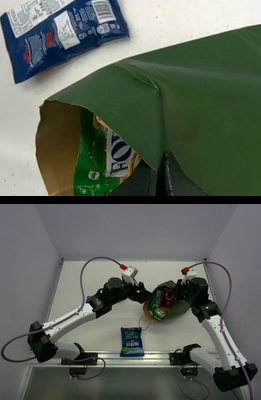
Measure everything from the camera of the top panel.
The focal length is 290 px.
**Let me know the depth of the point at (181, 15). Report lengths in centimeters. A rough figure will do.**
Its depth is about 45 cm.

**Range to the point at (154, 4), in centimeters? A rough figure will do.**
That's 47 cm.

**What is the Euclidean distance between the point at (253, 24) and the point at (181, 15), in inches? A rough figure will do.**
Roughly 4 in.

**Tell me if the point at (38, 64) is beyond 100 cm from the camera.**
No.

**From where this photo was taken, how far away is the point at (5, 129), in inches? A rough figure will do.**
The point at (5, 129) sits about 19 in away.

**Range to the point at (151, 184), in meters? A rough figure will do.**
That's 0.09 m.

